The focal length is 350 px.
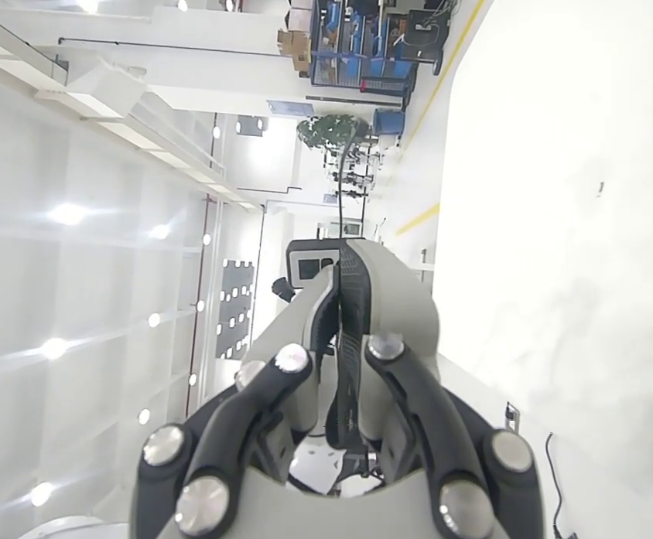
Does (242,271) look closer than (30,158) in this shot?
No

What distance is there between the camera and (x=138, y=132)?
5.200 m

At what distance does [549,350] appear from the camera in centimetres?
30.3

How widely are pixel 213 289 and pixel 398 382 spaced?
830.2 centimetres

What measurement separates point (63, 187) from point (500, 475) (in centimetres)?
621.1

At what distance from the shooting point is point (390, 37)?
3736 millimetres

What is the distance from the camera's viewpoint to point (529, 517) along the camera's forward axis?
0.057 meters

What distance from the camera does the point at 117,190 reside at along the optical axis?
5.803 metres

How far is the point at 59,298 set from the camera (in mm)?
4836

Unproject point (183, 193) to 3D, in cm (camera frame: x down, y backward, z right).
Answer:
(-161.1, -735.7, -300.6)

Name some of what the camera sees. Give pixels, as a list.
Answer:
- thin black zip tie (341, 216)

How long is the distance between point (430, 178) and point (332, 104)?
2.240m

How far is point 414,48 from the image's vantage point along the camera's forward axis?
3559mm

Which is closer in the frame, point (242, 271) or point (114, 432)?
point (114, 432)

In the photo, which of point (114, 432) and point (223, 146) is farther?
point (223, 146)

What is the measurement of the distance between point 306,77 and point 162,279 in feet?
15.156

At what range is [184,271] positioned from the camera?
754.0 centimetres

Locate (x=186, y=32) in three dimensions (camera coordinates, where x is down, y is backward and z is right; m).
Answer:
(-3.079, -4.480, -1.805)
